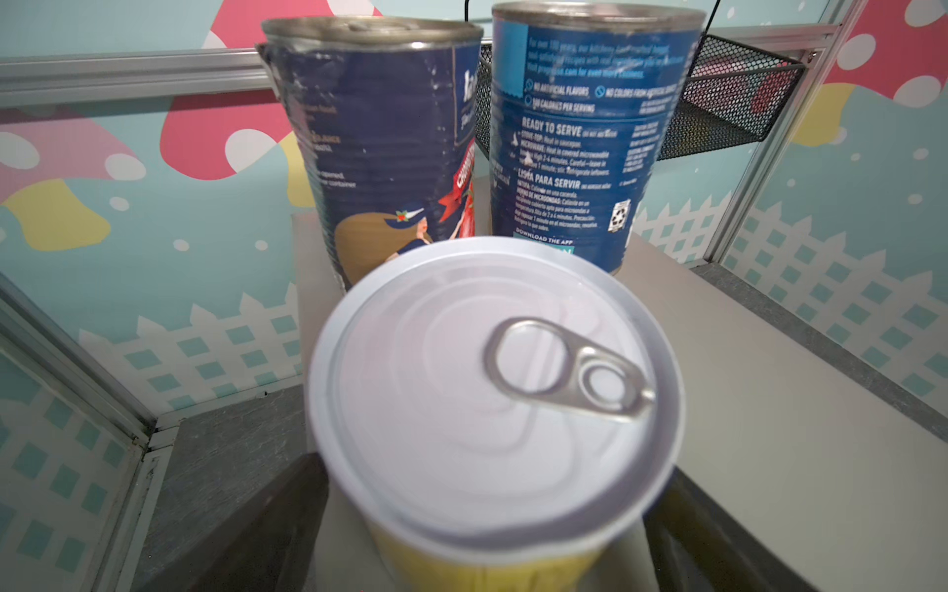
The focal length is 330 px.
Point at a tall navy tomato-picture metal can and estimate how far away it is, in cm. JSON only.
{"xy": [373, 79], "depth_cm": 9.7}
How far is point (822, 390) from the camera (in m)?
0.136
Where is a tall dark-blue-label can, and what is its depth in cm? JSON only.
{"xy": [590, 64], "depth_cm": 11.7}
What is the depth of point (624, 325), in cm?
8.7
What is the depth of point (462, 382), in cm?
7.4
